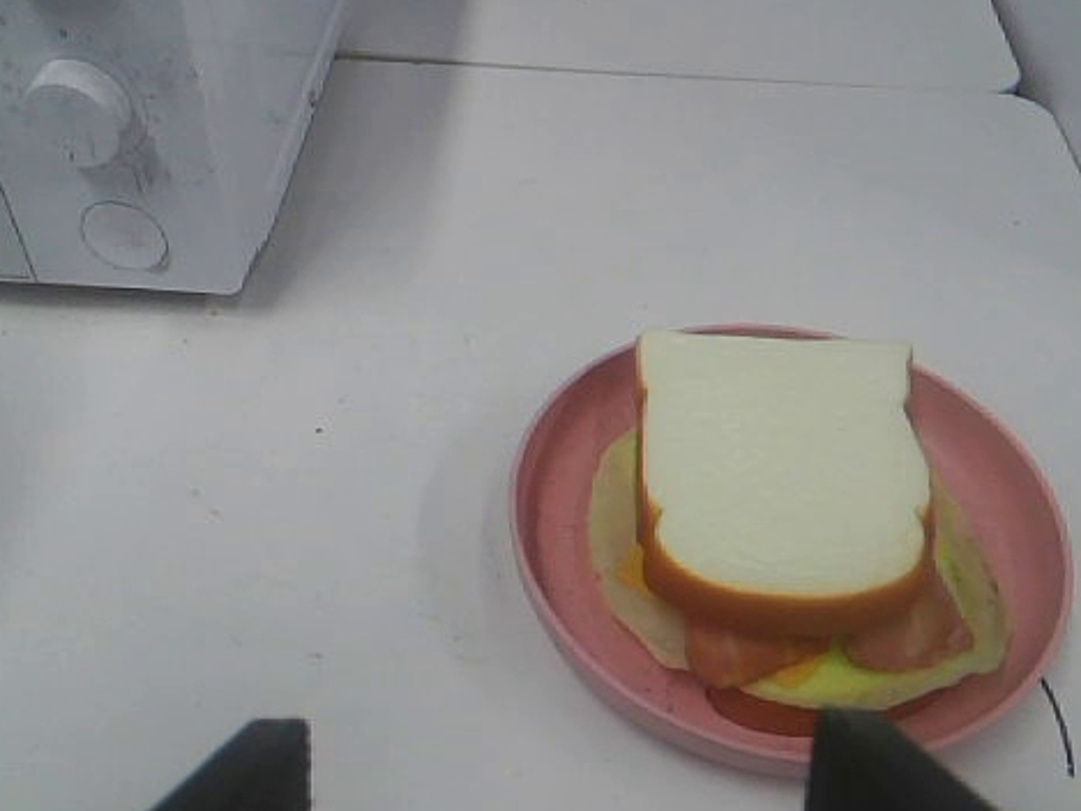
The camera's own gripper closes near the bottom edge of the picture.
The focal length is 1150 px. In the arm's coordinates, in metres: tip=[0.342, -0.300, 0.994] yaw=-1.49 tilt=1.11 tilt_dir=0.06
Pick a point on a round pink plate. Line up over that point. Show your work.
Round pink plate: at (568, 484)
Going straight down, the gripper lands: below the picture
Gap right in the picture ≈ 0.020 m
Gap up in the picture ≈ 0.250 m
Picture right, in the arm's axes = (cos(yaw), sin(yaw)) = (cos(-1.49), sin(-1.49)) = (0.081, -0.997)
Picture up, in the arm's axes = (-sin(yaw), cos(yaw)) = (0.997, 0.081)
Move = gap right × picture right + gap up × picture up = 0.020 × (0.081, -0.997) + 0.250 × (0.997, 0.081) = (0.251, 0.000) m
Goal = tip + move = (0.342, -0.300) + (0.251, 0.000) = (0.593, -0.300) m
Length of the move = √(0.251² + 0.000²) = 0.251 m
Lined up before moving (within 0.02 m)? 0.251 ≥ 0.02, so no
